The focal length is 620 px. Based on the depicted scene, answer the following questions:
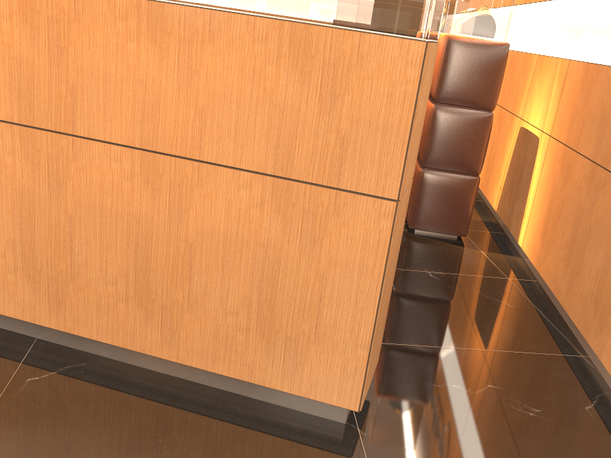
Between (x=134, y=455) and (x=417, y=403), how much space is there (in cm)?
116

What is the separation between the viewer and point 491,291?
3.89m

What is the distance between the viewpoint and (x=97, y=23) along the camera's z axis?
85.4 inches

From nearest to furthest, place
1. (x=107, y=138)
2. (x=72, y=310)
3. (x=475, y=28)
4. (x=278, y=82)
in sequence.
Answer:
(x=278, y=82), (x=107, y=138), (x=72, y=310), (x=475, y=28)

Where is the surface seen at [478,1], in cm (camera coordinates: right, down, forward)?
(120, -158, 426)

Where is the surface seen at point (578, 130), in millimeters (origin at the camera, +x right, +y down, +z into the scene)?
(1653, -598, 3698)

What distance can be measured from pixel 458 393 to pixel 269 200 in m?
1.27

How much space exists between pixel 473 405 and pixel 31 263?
6.34 feet

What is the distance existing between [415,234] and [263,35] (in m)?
3.01

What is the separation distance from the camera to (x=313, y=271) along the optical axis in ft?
7.24

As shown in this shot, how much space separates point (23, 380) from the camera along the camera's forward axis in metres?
2.42

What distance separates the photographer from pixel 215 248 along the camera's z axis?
229 cm

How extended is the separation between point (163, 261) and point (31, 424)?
72 centimetres

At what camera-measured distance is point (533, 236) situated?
425 cm

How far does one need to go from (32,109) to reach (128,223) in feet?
1.80

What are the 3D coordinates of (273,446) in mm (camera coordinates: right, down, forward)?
(-115, 782, 2233)

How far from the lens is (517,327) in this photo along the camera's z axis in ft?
11.3

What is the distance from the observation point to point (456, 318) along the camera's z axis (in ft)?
11.3

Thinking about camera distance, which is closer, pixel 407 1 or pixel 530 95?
pixel 407 1

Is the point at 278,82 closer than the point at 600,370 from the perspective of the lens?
Yes

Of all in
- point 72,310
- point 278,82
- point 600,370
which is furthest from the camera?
point 600,370

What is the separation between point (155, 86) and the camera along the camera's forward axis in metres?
2.18

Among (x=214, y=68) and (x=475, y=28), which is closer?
(x=214, y=68)
